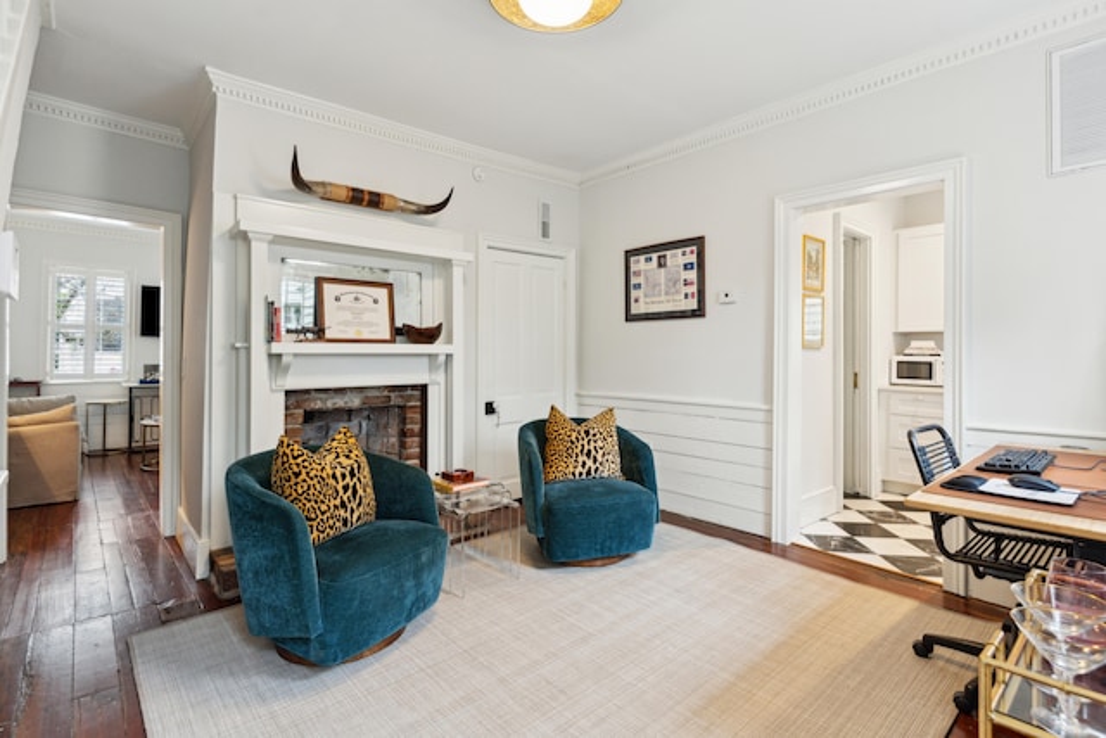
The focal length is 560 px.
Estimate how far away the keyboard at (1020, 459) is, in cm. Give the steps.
Edges: (982, 462), (1052, 463)
Real span ≈ 27.5 cm
Span in pixels = √((1052 − 982)² + (463 − 462)²) = 70 px
Depth = focal length × real span / span in pixels = 560 × 27.5 / 70 = 220.0 cm
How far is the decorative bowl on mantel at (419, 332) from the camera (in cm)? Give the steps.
Edges: (401, 332), (442, 332)
Real span ≈ 28.2 cm
Span in pixels = 442 − 401 = 41 px
Depth = focal length × real span / span in pixels = 560 × 28.2 / 41 = 385.2 cm
